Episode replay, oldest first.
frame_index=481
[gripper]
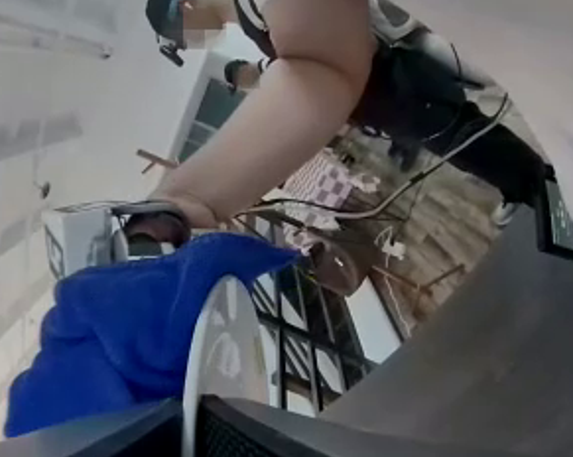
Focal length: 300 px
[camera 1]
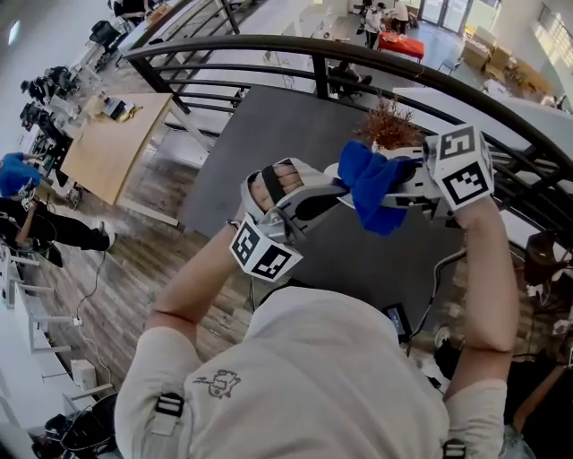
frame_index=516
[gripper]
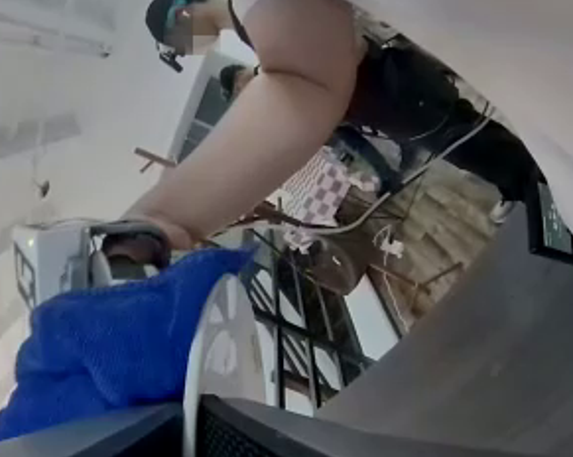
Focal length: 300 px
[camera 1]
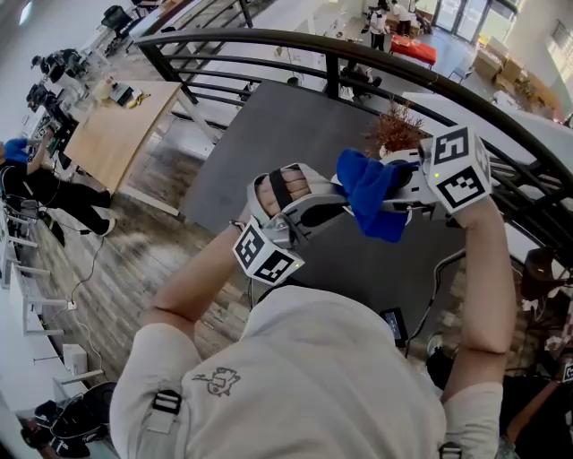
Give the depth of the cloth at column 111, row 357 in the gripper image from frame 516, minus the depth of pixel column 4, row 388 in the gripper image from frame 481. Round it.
-9 feet
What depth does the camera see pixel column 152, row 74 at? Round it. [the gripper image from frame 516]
11 feet
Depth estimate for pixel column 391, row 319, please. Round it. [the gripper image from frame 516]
6 feet
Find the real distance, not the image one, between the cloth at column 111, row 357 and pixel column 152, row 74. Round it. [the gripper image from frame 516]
14 feet
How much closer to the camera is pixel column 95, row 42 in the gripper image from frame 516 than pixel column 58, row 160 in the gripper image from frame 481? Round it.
2 feet
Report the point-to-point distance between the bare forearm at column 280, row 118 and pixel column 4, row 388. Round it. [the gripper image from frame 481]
19 feet
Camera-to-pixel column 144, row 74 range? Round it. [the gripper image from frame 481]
11 feet
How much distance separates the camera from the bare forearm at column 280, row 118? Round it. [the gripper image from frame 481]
1 foot
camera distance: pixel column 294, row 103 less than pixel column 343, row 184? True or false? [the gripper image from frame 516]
true
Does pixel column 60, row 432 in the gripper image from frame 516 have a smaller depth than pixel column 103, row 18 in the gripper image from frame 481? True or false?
true
